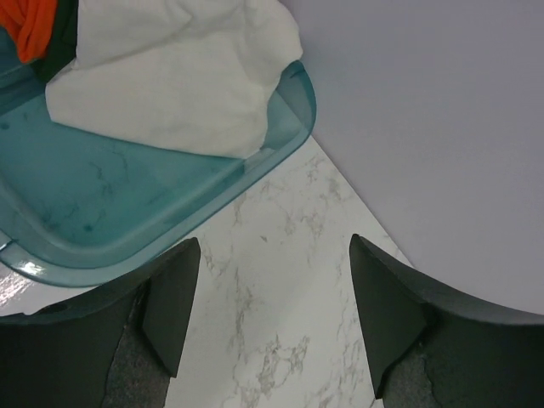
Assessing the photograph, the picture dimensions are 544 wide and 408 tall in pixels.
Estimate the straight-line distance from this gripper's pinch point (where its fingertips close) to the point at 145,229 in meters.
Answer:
0.267

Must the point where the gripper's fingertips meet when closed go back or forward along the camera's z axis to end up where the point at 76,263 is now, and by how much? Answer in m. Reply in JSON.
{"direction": "forward", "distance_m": 0.152}

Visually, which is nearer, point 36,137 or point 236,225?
point 36,137

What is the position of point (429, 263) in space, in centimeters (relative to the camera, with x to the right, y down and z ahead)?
(25.1, 9.5, 54.4)

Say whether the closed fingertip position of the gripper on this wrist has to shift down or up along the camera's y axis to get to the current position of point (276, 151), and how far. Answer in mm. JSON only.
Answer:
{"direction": "up", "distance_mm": 80}

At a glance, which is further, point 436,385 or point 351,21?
point 351,21

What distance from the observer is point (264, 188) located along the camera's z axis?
0.459 meters

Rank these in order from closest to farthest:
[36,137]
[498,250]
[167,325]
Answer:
[167,325], [36,137], [498,250]

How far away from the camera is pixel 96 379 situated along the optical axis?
0.066m

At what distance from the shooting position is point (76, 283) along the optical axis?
282 millimetres

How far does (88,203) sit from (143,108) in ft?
0.397

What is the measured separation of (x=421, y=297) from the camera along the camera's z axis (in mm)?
82

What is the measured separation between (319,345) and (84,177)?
36.4 centimetres

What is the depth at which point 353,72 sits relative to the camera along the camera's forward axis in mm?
398

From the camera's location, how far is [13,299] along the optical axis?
31.0cm

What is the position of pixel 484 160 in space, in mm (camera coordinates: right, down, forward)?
(230, -50, 367)

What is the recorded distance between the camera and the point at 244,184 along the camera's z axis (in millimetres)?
356

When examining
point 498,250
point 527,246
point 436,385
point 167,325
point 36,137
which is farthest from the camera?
point 498,250

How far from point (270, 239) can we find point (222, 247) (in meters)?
0.069

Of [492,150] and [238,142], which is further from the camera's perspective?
[238,142]

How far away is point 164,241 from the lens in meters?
0.316

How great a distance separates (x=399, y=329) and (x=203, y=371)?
0.353 m

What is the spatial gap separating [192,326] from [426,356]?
354 mm

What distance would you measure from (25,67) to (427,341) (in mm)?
412

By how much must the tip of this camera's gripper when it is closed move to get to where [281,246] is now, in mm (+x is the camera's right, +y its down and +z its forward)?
(9, 37, 308)

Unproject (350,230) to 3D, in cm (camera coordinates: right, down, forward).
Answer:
(11.5, 4.0, 52.0)

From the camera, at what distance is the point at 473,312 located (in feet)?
0.227
